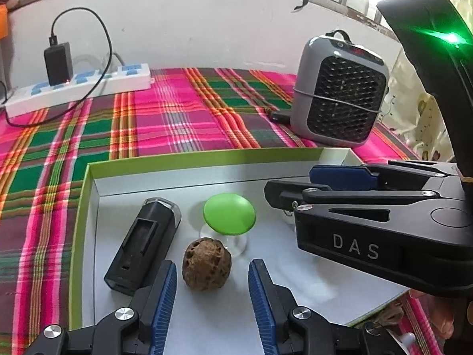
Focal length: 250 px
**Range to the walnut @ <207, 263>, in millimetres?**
roughly 130 mm

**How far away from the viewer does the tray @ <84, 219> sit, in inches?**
roughly 5.5 in

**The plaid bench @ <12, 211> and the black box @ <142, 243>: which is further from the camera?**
the plaid bench

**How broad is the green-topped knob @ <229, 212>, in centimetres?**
roughly 3.3 cm

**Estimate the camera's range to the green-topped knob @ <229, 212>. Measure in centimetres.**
roughly 14.9 cm

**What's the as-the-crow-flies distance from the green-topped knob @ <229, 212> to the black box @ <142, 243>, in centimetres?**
roughly 5.5 cm

